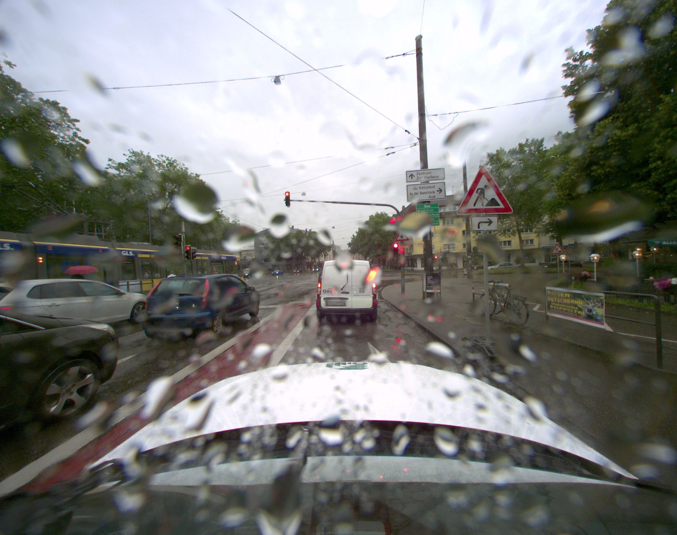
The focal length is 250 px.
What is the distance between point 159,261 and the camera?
15641 mm

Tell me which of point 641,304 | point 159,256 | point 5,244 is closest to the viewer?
point 5,244

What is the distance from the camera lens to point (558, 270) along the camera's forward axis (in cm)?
3055

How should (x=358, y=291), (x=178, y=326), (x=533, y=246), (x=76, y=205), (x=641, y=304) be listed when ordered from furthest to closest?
(x=533, y=246) → (x=76, y=205) → (x=641, y=304) → (x=358, y=291) → (x=178, y=326)

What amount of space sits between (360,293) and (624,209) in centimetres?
1771

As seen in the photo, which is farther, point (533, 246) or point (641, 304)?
point (533, 246)

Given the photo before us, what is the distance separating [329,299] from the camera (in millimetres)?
6957

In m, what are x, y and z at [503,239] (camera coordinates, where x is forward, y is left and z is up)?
(52.33, -33.05, 5.32)

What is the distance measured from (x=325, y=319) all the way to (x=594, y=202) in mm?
18882

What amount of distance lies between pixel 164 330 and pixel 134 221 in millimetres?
38389

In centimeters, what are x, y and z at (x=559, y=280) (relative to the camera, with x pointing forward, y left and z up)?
(1605, -1367, -93)

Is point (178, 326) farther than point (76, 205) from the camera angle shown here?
No

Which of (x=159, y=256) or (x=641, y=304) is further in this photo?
(x=159, y=256)

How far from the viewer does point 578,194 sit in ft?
51.5

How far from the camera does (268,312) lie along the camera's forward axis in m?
8.70

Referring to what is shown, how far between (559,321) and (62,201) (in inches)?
1740

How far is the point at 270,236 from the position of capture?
79214 mm

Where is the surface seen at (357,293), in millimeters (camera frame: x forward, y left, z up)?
(6934, -386, -737)

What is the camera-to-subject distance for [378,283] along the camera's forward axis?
278 inches

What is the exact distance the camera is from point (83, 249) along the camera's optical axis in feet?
38.5

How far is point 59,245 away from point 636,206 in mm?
28108

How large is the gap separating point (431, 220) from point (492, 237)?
4860cm

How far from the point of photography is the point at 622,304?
1067 cm
